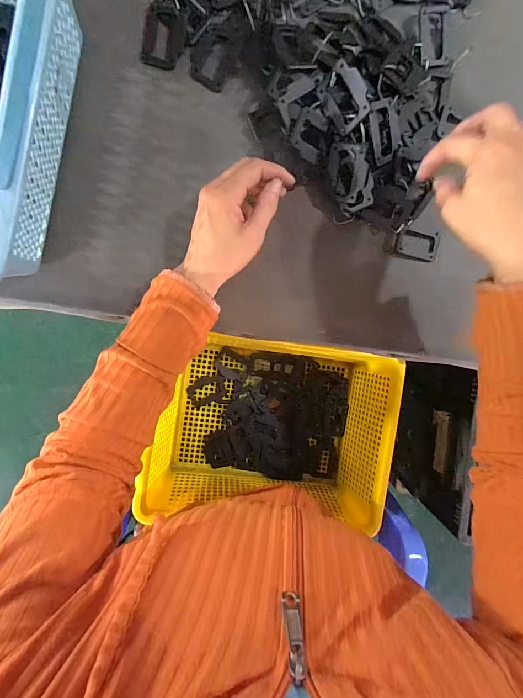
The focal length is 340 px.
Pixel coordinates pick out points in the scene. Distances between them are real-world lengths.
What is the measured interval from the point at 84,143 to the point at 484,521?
0.500 metres

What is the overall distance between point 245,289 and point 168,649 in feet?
0.962

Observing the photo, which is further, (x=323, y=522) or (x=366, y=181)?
(x=366, y=181)

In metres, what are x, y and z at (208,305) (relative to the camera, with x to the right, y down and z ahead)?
(-0.049, -0.040, 0.309)

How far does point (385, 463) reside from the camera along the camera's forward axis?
1.394 ft

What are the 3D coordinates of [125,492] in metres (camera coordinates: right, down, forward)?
(-0.122, 0.129, 0.302)

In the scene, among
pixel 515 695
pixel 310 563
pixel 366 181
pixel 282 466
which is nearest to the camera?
pixel 515 695

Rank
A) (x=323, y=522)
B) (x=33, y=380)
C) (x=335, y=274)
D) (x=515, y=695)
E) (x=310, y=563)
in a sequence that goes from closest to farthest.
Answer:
(x=515, y=695) < (x=310, y=563) < (x=323, y=522) < (x=335, y=274) < (x=33, y=380)

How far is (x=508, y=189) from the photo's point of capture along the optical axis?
0.231 metres

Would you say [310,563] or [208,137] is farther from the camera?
[208,137]

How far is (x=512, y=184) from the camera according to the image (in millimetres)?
230

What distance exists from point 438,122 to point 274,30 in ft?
0.617

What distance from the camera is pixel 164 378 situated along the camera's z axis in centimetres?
31.4

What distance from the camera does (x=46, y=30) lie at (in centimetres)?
22.0

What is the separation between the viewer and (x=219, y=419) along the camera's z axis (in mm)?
495

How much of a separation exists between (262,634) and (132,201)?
363mm

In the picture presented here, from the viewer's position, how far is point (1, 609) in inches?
7.27

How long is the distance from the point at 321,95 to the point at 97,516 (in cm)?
40.8

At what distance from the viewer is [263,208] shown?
0.296 m

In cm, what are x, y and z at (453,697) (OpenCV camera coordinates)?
(8.4, 15.3, 14.8)

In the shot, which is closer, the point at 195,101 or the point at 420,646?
the point at 420,646

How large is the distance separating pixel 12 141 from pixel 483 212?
328 mm

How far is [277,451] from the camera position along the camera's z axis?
1.648ft
